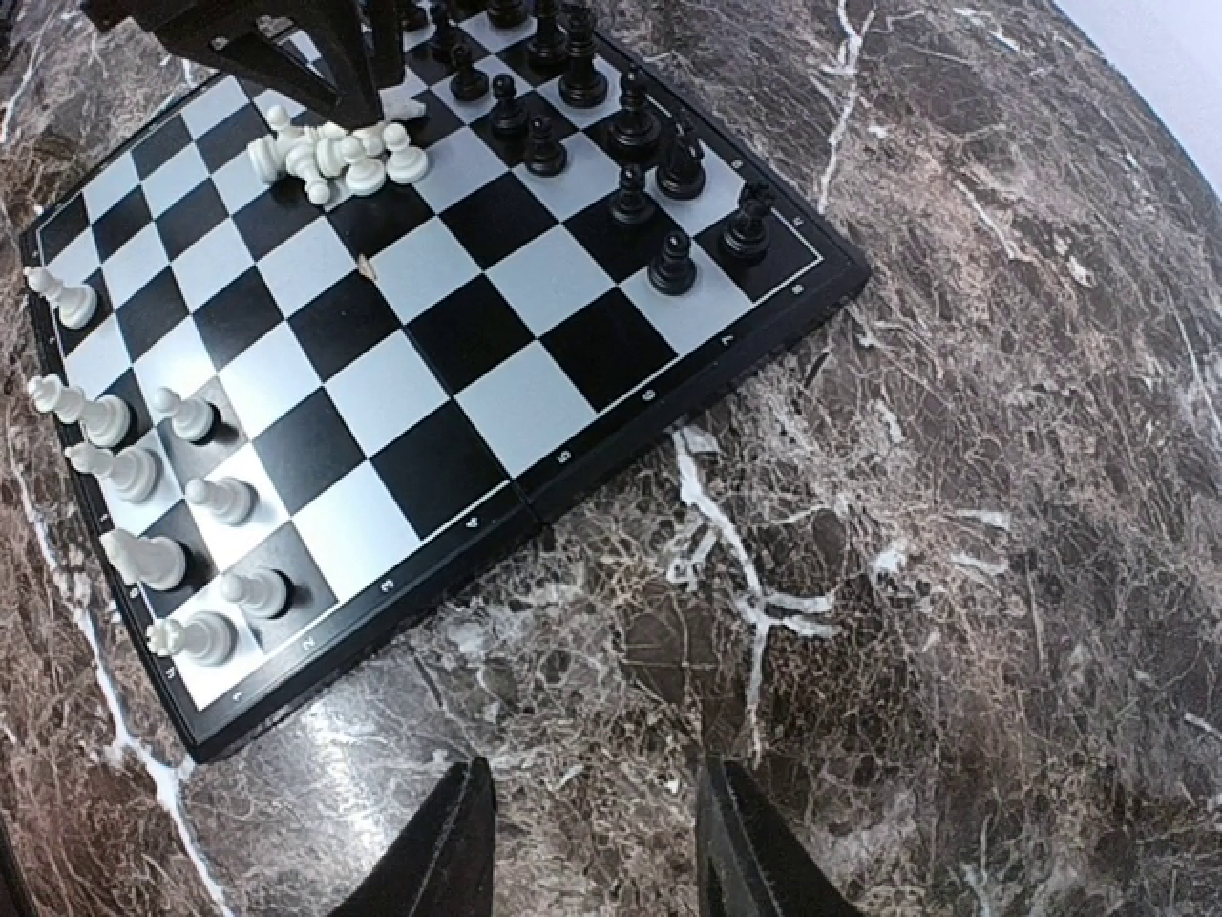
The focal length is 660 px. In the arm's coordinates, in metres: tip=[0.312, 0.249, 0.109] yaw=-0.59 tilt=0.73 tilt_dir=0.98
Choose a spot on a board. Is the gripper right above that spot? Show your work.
Board: at (501, 405)
Going straight down, the gripper lands at: (598, 721)
Offset right in the image ≈ -0.029 m
Offset up in the image ≈ 0.095 m
Image right, in the arm's axes = (cos(yaw), sin(yaw)) = (cos(-0.59), sin(-0.59)) = (0.831, -0.556)
Image up, in the arm's axes = (-sin(yaw), cos(yaw)) = (0.556, 0.831)
Move = offset right * image right + offset up * image up = -0.029 * (0.831, -0.556) + 0.095 * (0.556, 0.831) = (0.029, 0.095) m
Goal = tip + move = (0.312, 0.249) + (0.029, 0.095) = (0.341, 0.344) m
Distance to move = sqrt(0.029^2 + 0.095^2) = 0.099 m
Lined up (within 0.02 m)? 0.099 >= 0.02, so no
